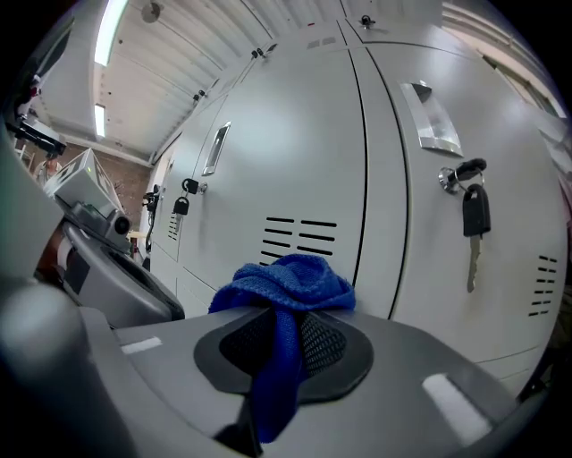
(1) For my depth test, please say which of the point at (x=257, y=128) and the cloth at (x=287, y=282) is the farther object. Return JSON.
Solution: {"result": "point at (x=257, y=128)"}
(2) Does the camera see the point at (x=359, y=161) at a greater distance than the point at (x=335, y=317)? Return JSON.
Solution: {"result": true}
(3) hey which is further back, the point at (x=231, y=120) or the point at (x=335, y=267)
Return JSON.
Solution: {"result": "point at (x=231, y=120)"}
